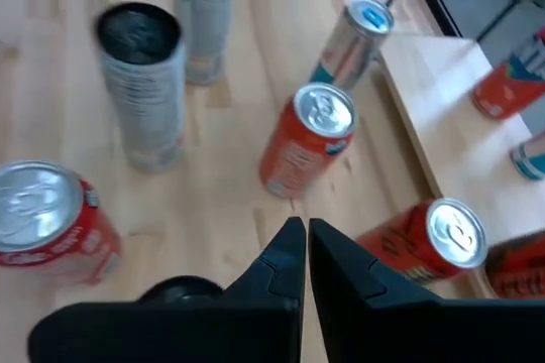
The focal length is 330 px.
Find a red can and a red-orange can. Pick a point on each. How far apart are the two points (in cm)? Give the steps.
Red can: pixel (39, 230), depth: about 17.8 cm
Red-orange can: pixel (311, 136), depth: about 26.1 cm
Difference in the image plane: about 16.8 cm
Depth difference = 26.1 - 17.8 = 8.3 cm
Distance = sqrt(difference in the image plane^2 + depth difference^2) = sqrt(16.8^2 + 8.3^2) = 18.7 cm
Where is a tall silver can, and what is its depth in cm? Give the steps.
Location: (138, 33)
Opposite edges: (109, 93), (184, 79)
Span in the image = sqrt((184 - 109)^2 + (93 - 79)^2) = 76 px
True span: about 5.3 cm
Depth = focal length * true span / span in the image = 330 * 5.3 / 76 = 23.0 cm
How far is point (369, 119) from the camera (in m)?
0.45
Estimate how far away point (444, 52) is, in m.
0.48
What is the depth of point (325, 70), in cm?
37.3
